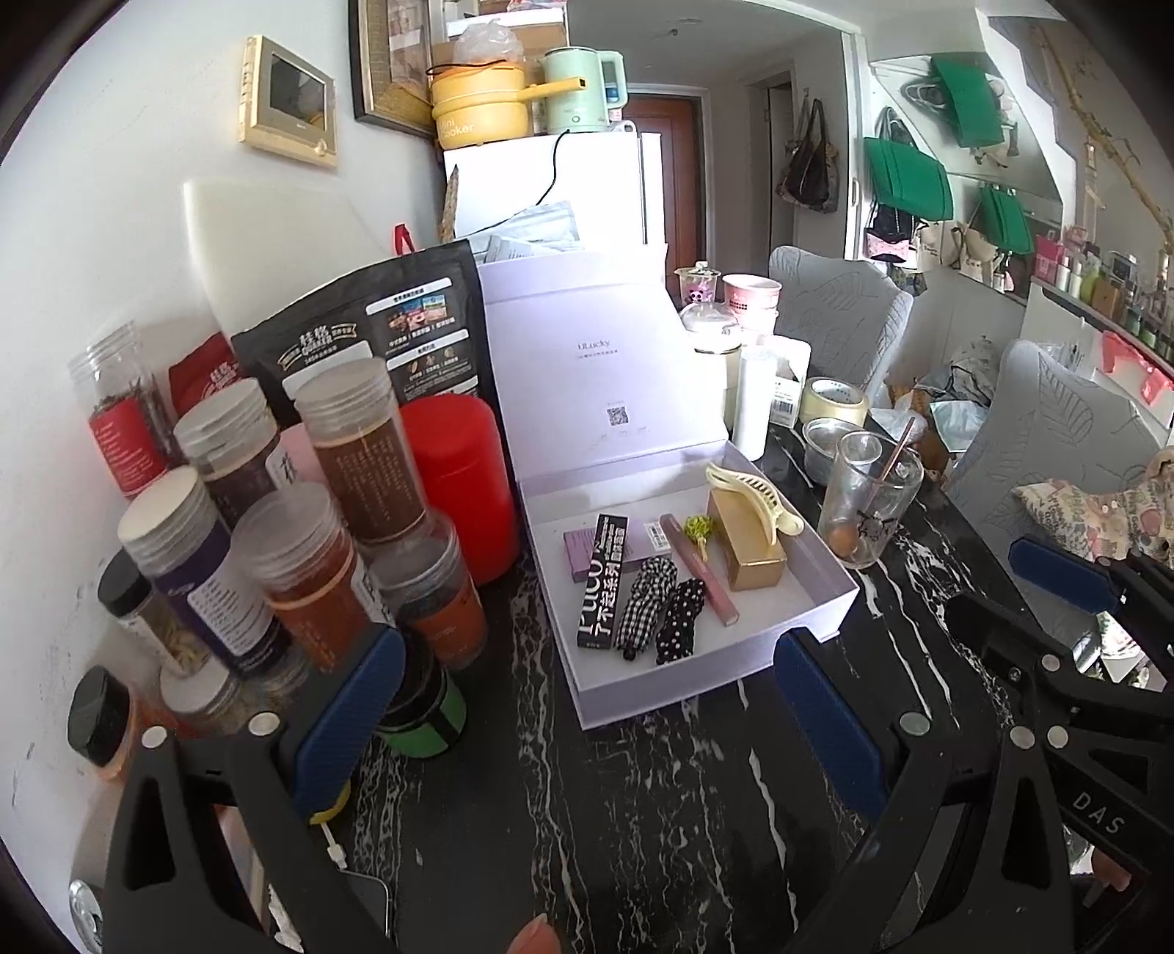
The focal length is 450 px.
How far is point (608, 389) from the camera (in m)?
0.455
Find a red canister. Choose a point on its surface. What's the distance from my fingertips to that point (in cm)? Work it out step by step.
Where the fingertips would meet: at (583, 613), depth ≈ 13.1 cm
Red canister: at (455, 484), depth ≈ 32.4 cm
Ahead = object depth - fingertip depth = 32.4 - 13.1 = 19.3 cm
Right of the fingertips ≈ -9.5 cm
Down from the fingertips ≈ -4.4 cm
Straight-line distance = sqrt(ahead^2 + right^2 + down^2) = sqrt(19.3^2 + (-9.5)^2 + (-4.4)^2) = 22.0 cm
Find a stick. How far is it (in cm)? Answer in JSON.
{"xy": [899, 449], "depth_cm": 34.3}
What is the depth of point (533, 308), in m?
0.480
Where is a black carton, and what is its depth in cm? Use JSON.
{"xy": [603, 580], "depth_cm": 35.4}
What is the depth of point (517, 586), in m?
0.397
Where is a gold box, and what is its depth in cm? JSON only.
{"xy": [745, 543], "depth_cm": 36.1}
